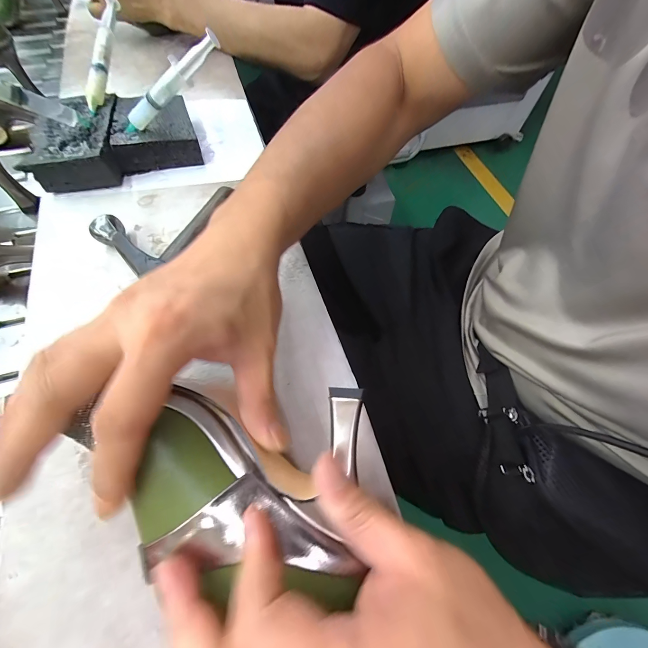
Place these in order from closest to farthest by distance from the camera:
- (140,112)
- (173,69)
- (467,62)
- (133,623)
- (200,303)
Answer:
(200,303)
(133,623)
(467,62)
(173,69)
(140,112)

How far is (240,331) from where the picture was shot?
16.7 centimetres

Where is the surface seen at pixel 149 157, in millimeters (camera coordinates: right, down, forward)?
(-192, -184, 329)

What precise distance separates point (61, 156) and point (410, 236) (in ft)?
1.41

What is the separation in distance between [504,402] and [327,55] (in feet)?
1.84

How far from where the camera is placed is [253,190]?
19.7cm

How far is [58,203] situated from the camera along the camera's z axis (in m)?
0.33

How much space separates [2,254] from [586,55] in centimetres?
52.0

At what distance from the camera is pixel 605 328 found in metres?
0.20

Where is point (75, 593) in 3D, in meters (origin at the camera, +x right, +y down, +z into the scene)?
(-0.147, 0.159, 0.177)

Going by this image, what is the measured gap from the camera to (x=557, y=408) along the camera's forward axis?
260 millimetres

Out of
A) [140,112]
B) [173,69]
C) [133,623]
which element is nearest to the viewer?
[133,623]

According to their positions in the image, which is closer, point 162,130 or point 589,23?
point 589,23

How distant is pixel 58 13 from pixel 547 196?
1.03m

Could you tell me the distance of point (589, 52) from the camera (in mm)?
191

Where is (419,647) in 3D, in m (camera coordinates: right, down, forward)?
(0.033, 0.110, 0.102)

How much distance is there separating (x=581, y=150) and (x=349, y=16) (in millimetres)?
454

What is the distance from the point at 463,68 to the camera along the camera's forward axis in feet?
0.73

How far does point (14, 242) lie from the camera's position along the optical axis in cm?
36.3

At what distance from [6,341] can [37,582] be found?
239 millimetres

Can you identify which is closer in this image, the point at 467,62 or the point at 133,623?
the point at 133,623

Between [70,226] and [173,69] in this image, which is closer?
[173,69]

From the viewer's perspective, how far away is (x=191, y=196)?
330 millimetres
